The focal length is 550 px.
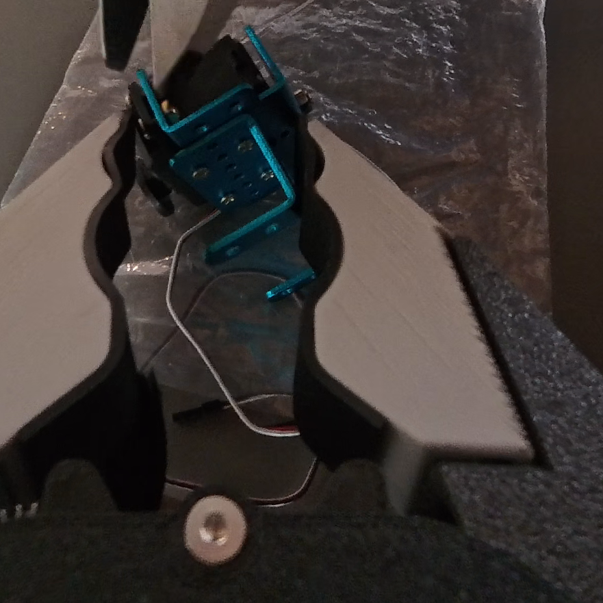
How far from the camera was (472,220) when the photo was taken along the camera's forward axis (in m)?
0.188

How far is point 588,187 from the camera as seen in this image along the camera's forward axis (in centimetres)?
19.3

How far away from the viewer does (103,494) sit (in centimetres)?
6.1

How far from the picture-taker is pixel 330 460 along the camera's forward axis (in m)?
0.086

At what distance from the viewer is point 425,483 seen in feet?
0.241

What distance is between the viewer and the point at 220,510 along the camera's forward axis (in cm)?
6.3

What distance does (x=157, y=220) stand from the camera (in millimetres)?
181
